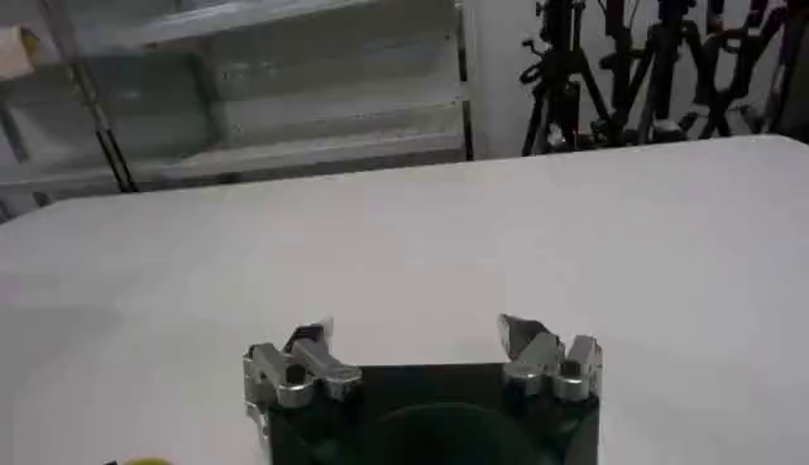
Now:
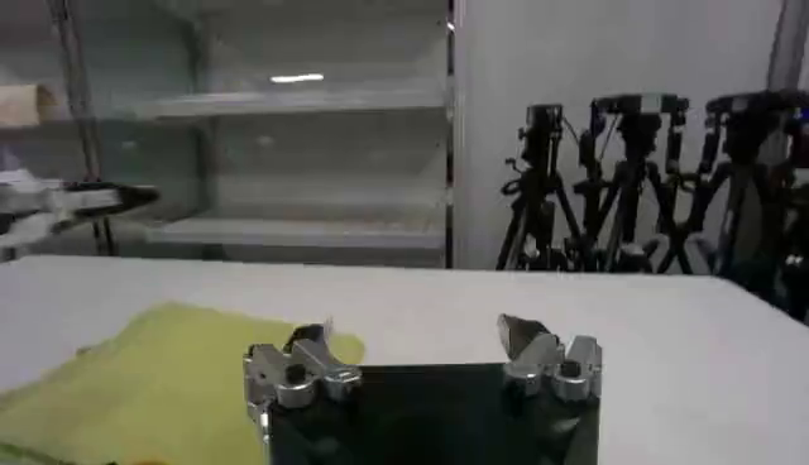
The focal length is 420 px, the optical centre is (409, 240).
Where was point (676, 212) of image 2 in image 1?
[718, 78]
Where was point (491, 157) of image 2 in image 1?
[506, 43]
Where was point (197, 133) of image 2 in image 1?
[194, 60]
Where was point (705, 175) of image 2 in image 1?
[753, 28]
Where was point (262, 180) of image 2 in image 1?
[268, 101]
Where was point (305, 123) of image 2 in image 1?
[301, 31]
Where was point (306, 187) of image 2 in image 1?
[314, 103]
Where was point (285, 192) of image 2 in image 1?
[293, 111]
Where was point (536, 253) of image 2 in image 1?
[562, 141]
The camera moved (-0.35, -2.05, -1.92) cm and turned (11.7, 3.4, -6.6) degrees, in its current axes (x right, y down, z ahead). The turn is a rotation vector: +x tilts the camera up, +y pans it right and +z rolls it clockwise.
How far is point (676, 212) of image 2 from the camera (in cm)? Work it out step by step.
Same point in image 1: (718, 78)
Lens distortion: small
Corrected for the turn = (718, 78) rotated by (-11.7, -3.4, 6.6) degrees = (679, 206)
Shift in y = 206 - 212 = -6 px, too small to triangulate
Estimated depth ≈ 140.5 cm
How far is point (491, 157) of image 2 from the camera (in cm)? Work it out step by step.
Same point in image 1: (506, 43)
Lens distortion: small
Corrected for the turn = (506, 43) rotated by (-11.7, -3.4, 6.6) degrees = (490, 151)
Shift in y = 151 - 157 = -6 px, too small to triangulate
Estimated depth ≈ 147.2 cm
